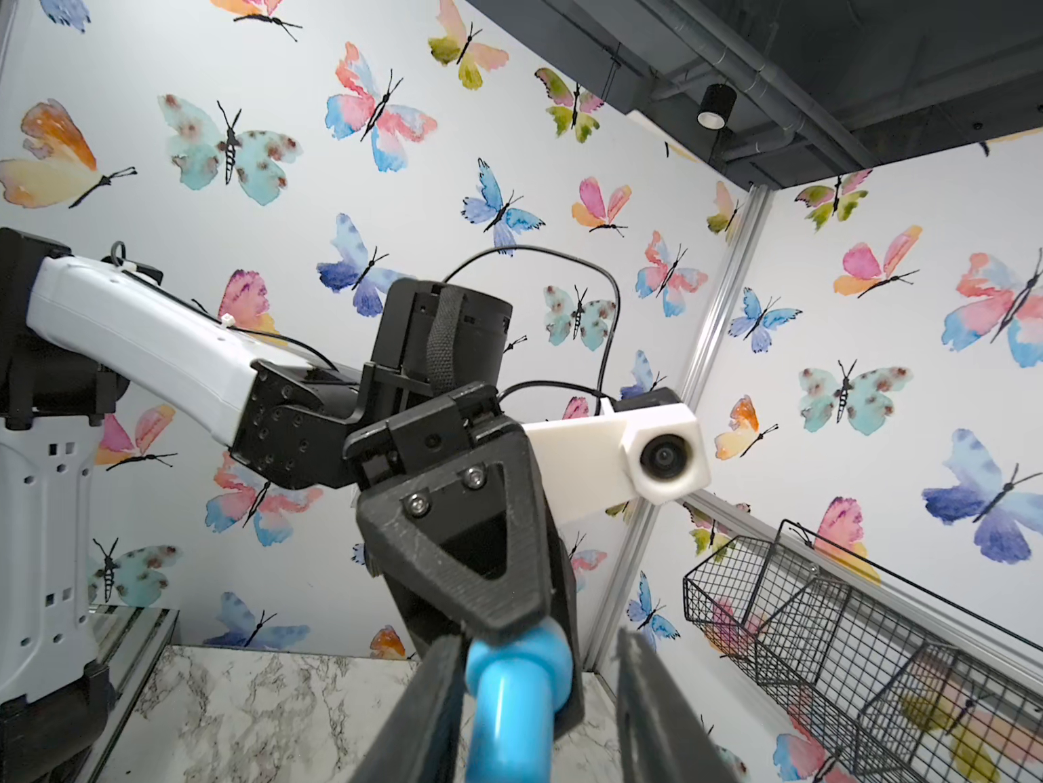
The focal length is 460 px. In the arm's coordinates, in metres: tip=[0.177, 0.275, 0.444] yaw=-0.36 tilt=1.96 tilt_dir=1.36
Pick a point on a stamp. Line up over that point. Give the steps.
Stamp: pixel (511, 712)
Where the gripper would land: (530, 664)
Error right in the picture: about -0.002 m
Error up in the picture: about -0.008 m
Picture right, in the arm's axes = (cos(yaw), sin(yaw)) = (cos(-0.36), sin(-0.36)) = (0.936, -0.352)
Picture up, in the arm's axes = (-sin(yaw), cos(yaw)) = (0.352, 0.936)
Move = error right * picture right + error up * picture up = -0.002 * (0.936, -0.352) + (-0.008) * (0.352, 0.936) = (-0.005, -0.007) m
Target = tip + move = (0.177, 0.275) + (-0.005, -0.007) = (0.172, 0.268) m
Length of the move = sqrt((-0.005)^2 + (-0.007)^2) = 0.009 m
Lined up to begin with (within 0.02 m)? 0.009 < 0.02, so yes
